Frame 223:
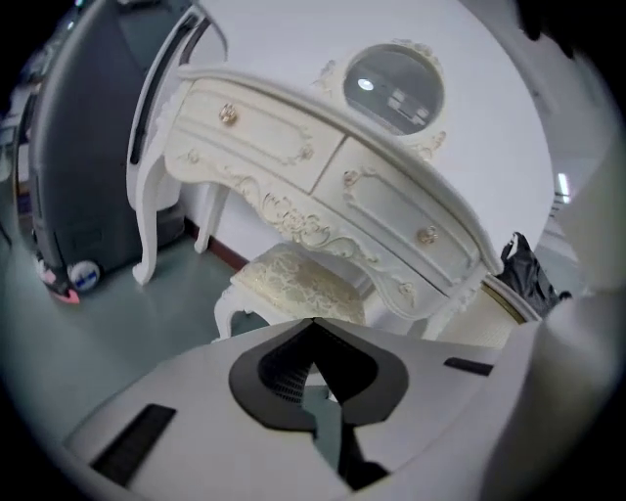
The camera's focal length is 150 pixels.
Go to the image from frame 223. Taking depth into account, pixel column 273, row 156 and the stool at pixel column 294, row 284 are 26.8 centimetres apart.
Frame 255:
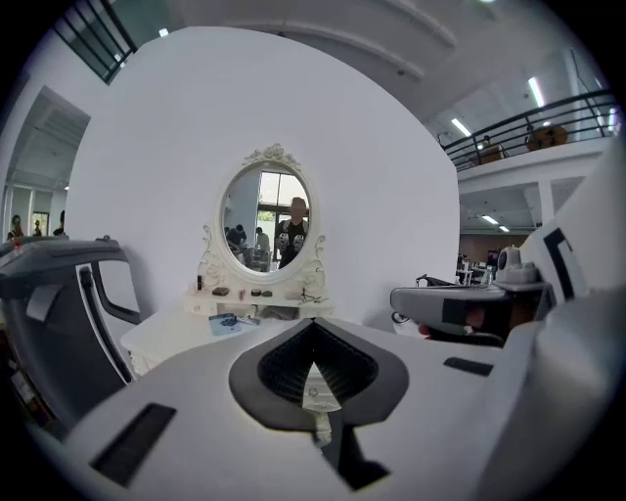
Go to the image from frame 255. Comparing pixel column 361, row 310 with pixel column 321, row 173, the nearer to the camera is pixel column 321, row 173.
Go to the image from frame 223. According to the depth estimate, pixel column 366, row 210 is 23.8 centimetres from the camera.
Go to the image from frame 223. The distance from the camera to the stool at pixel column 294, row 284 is 34.0 centimetres.
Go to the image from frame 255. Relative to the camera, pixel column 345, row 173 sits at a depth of 75.9 centimetres.
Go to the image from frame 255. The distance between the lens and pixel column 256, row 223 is 70.5 centimetres.
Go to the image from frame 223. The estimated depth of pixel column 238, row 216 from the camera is 73.5 centimetres.
